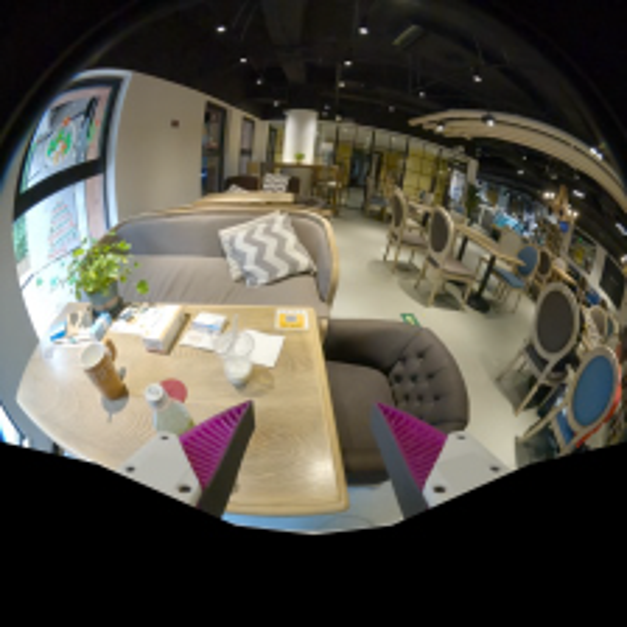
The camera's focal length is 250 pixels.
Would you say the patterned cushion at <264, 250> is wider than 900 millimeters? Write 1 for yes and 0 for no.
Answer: 0
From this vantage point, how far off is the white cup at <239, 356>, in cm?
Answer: 48.2 centimeters.
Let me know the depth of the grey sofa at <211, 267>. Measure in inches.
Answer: 56.2 inches.
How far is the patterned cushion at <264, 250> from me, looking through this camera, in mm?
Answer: 1330 millimeters.
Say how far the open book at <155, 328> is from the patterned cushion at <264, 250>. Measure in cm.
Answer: 86.8 centimeters.
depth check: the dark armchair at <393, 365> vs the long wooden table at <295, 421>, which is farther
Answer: The dark armchair.
